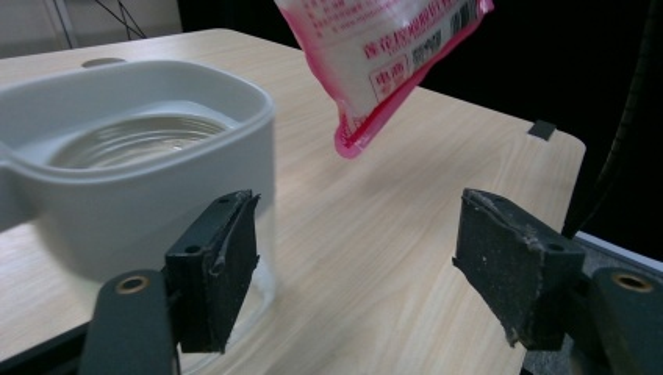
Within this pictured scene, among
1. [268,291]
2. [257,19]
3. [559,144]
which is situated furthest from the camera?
[257,19]

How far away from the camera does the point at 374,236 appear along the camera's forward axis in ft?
0.70

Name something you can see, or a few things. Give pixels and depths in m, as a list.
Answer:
- jar [133, 188]: 0.082 m

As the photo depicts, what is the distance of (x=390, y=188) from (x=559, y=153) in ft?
0.60

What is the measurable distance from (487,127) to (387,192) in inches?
6.94

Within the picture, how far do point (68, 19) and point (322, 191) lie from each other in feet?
5.14

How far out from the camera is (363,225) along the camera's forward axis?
0.722ft

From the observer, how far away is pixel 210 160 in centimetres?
9.2

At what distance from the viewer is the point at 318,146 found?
29.7 cm

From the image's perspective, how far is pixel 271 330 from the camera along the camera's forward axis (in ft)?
0.51

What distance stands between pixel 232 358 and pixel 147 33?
1.70m

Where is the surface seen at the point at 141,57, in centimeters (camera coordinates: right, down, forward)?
(-25.3, -17.4, 44.8)

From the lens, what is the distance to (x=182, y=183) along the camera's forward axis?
8.9 cm

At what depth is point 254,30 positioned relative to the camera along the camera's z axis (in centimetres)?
111.6

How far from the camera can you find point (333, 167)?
0.27 m

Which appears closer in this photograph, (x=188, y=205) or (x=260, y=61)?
(x=188, y=205)

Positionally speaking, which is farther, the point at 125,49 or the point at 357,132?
the point at 125,49

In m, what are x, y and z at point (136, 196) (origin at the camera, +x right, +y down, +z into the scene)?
(-0.048, 0.002, 0.083)
